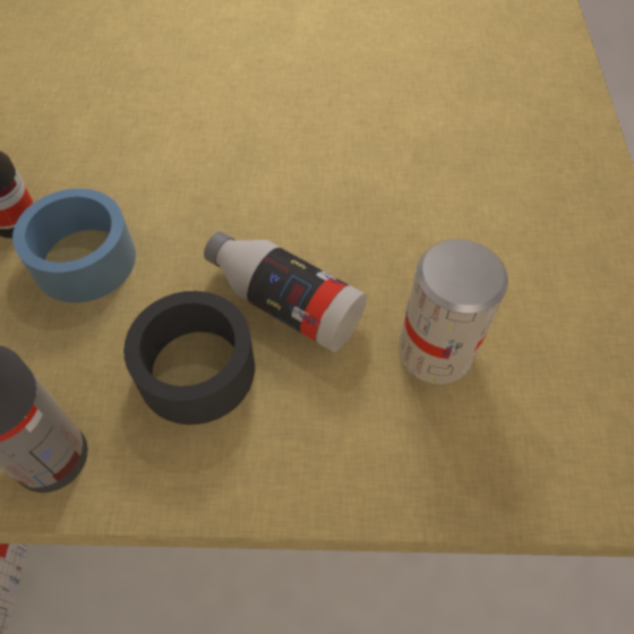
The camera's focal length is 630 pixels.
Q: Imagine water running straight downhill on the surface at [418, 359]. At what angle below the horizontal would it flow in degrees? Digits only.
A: 90
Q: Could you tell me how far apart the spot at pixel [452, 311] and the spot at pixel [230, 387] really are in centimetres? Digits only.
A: 18.1
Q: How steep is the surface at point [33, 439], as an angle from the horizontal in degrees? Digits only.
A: 90
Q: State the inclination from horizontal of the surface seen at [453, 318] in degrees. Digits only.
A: 90
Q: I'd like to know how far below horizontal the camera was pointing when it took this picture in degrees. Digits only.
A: 58
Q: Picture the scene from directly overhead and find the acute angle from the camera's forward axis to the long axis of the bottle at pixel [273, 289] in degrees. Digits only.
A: 57
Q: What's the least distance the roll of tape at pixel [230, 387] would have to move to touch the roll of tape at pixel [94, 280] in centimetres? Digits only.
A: 6.8
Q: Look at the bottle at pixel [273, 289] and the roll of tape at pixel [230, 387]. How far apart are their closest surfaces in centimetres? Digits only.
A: 2.0
